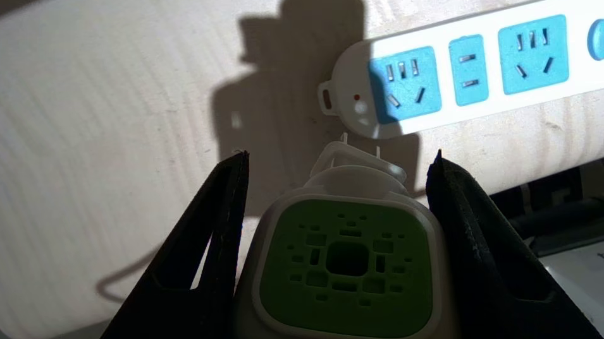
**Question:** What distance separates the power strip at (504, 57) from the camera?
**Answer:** About 8.4 in

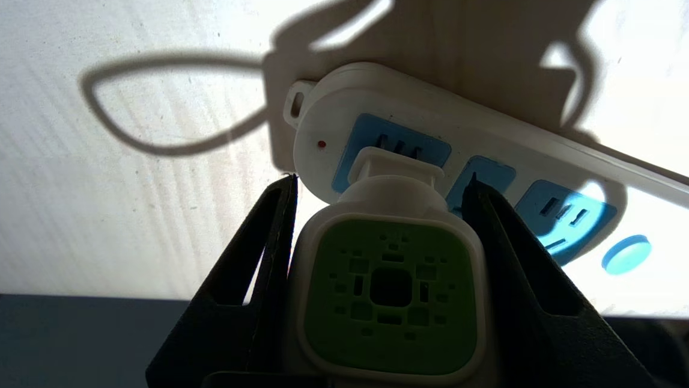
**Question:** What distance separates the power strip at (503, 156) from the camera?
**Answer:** About 5.6 in

